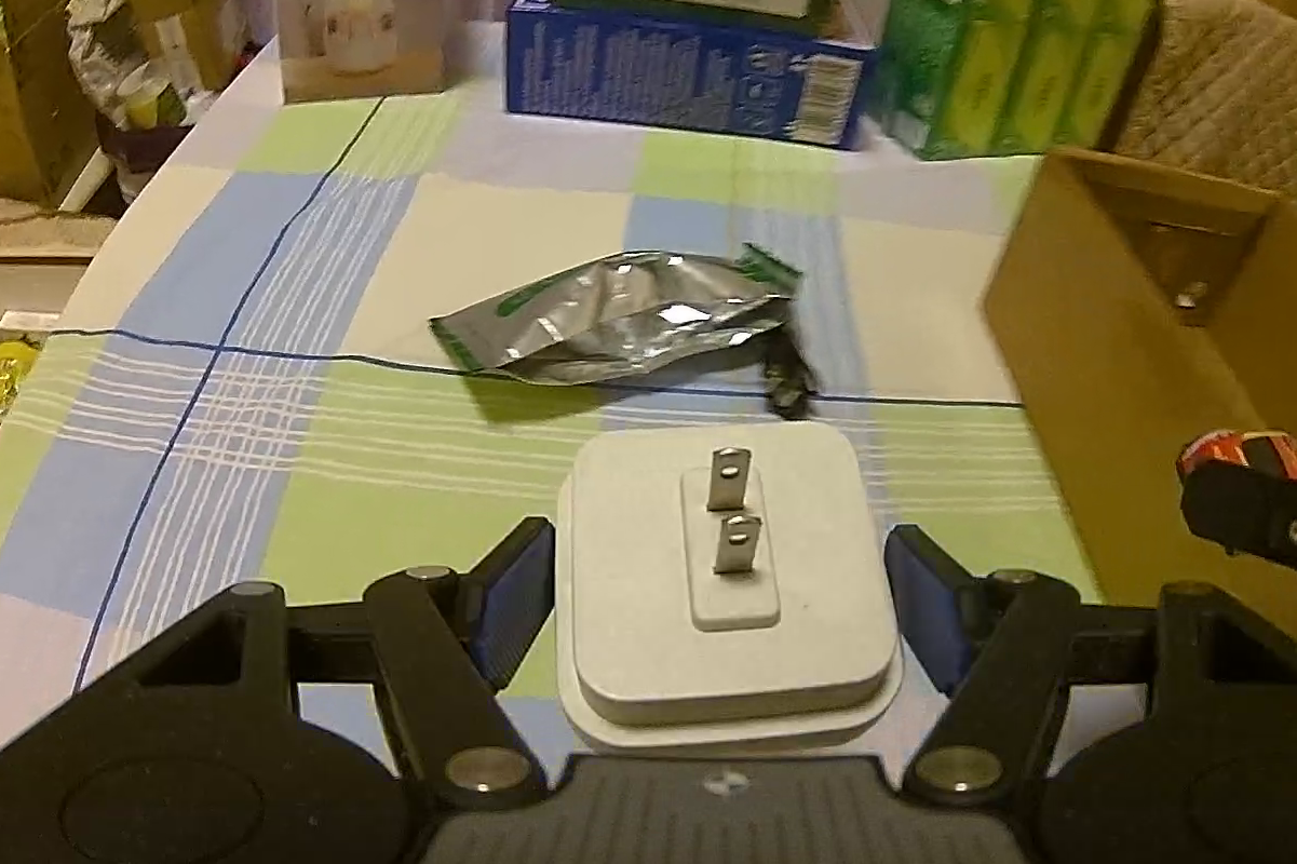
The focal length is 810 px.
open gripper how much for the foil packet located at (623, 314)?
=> Roughly 6.2 centimeters.
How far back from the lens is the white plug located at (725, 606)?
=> Roughly 12.1 centimeters.
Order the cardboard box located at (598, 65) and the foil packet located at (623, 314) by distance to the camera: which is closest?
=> The foil packet.
